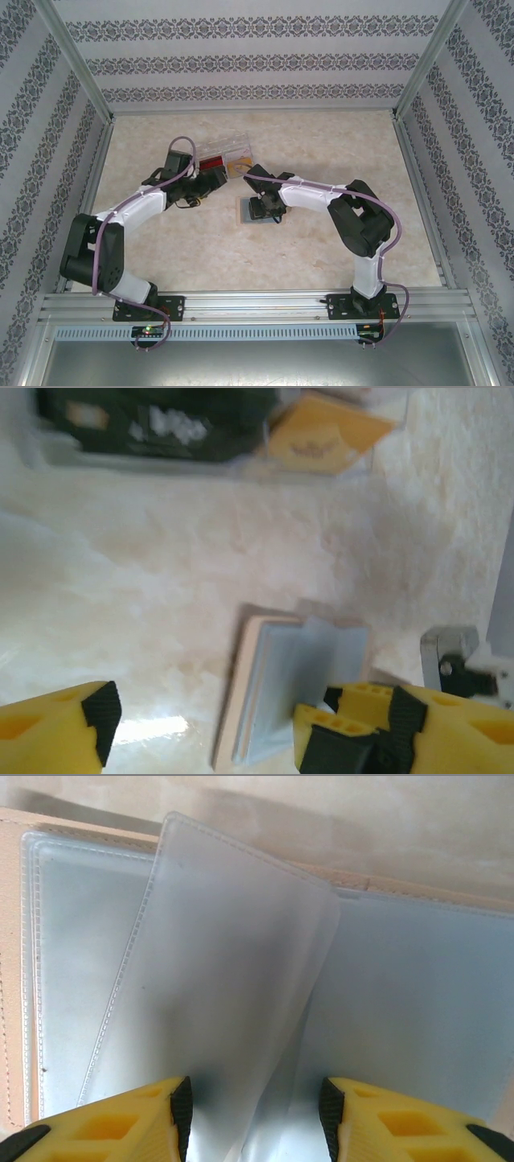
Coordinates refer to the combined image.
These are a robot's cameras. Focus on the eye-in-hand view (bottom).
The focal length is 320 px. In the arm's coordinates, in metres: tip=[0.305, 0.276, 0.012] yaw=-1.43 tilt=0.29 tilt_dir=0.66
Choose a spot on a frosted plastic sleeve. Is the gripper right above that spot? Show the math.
Frosted plastic sleeve: at (226, 977)
Where the gripper would land: (259, 1091)
Offset right in the picture ≈ -0.009 m
Offset up in the picture ≈ 0.035 m
Picture right, in the arm's axes = (cos(yaw), sin(yaw)) = (cos(-1.43), sin(-1.43)) = (0.140, -0.990)
Picture up, in the arm's axes = (-sin(yaw), cos(yaw)) = (0.990, 0.140)
Move = offset right × picture right + offset up × picture up = -0.009 × (0.140, -0.990) + 0.035 × (0.990, 0.140) = (0.033, 0.014) m
Goal = tip + move = (0.305, 0.276) + (0.033, 0.014) = (0.338, 0.290) m
Distance to move = √(0.033² + 0.014²) = 0.036 m
Lined up (within 0.02 m)? 0.036 ≥ 0.02, so no
